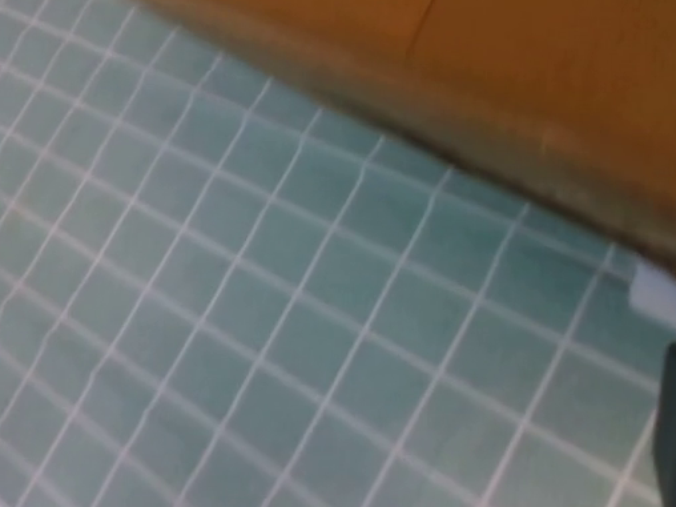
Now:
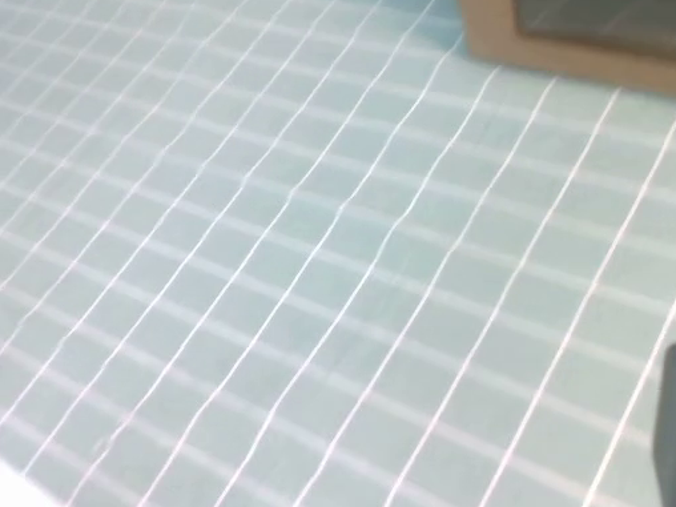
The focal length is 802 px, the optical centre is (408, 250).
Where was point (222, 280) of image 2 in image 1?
[280, 307]
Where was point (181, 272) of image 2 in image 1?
[227, 290]
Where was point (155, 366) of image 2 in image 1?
[204, 429]
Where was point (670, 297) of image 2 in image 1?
out of view
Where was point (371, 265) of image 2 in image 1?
[479, 302]
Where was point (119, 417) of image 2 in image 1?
[167, 497]
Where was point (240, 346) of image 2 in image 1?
[309, 411]
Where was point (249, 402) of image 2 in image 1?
[325, 501]
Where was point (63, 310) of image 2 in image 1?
[89, 333]
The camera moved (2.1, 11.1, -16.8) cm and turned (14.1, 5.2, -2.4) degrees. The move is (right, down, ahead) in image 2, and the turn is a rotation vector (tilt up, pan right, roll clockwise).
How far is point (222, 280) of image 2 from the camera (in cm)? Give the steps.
Match in image 1: (280, 307)
Lens distortion: small
Without the rotation = (280, 307) rotated by (-14.1, -5.2, 2.4) degrees = (189, 509)
Parallax in y = 509 - 280 = 229 px
Pixels from centre = 509 - 250 = 259 px
Depth = (focal length * move down - pixels from centre * move ahead) / parallax = (802 * 11.1 - 259 * (-16.8)) / 229 = (8902.2 - (-4351.2)) / 229 = 13253.4 / 229 = 57.9 cm
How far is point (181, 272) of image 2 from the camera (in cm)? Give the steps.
Match in image 1: (227, 290)
Lens distortion: small
Without the rotation = (227, 290) rotated by (-14.1, -5.2, 2.4) degrees = (133, 488)
Parallax in y = 488 - 272 = 216 px
Pixels from centre = 488 - 250 = 238 px
Depth = (focal length * move down - pixels from centre * move ahead) / parallax = (802 * 11.1 - 238 * (-16.8)) / 216 = (8902.2 - (-3998.4)) / 216 = 12900.6 / 216 = 59.7 cm
